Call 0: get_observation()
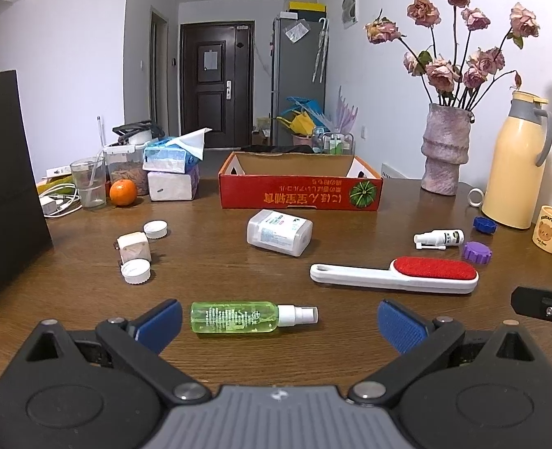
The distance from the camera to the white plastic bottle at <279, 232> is 44 cm.
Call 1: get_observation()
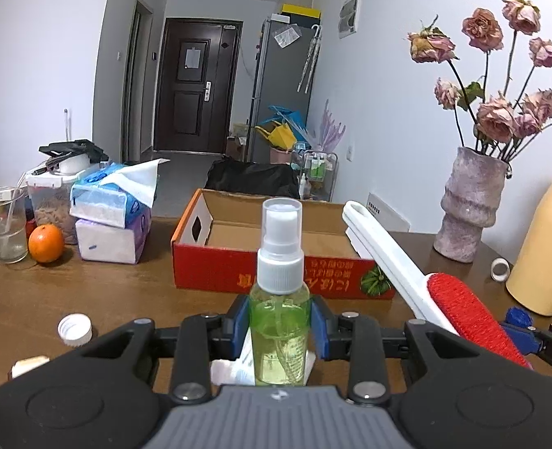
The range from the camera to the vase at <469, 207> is 54 cm.
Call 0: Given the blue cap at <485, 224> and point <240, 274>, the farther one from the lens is the blue cap at <485, 224>.
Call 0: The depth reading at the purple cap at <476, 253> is 43 cm.
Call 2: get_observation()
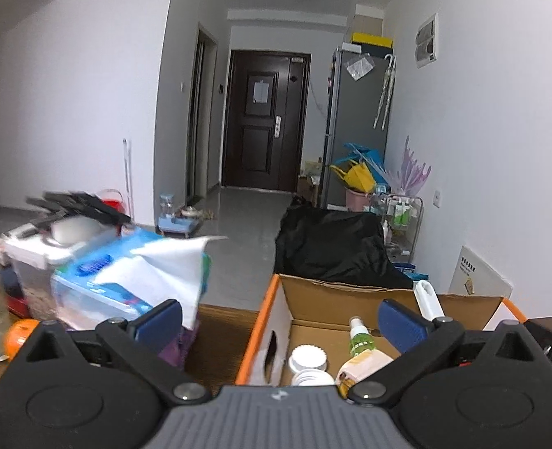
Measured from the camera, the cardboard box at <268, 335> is 28 cm away.
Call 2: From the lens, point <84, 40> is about 203 cm away.
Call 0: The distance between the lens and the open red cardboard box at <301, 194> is 61 cm.
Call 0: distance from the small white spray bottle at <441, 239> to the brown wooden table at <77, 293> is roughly 56 cm
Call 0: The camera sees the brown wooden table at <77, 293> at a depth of 34 cm.
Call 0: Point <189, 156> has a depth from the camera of 63 cm.
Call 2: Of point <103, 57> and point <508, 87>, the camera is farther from point <103, 57>.
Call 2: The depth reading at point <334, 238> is 135 cm.
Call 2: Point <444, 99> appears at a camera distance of 148 cm.
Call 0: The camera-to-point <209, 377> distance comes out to 25 cm.
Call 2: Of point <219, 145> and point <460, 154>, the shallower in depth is point <460, 154>.
